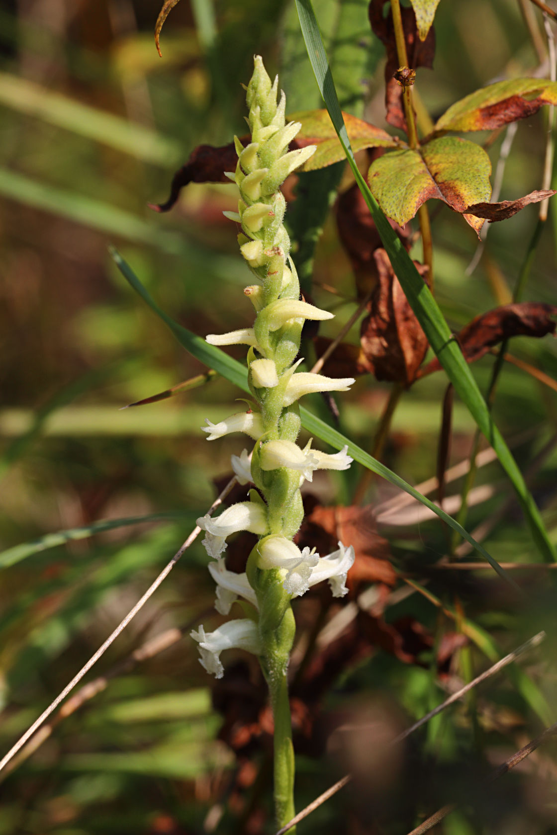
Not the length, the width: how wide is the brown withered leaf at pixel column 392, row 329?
1.1 cm

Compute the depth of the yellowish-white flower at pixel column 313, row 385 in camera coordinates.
14.8 cm

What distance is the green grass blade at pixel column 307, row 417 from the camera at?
18.1 cm

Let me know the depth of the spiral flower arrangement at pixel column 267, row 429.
15.1 cm

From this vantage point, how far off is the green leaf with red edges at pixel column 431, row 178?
16.4 cm

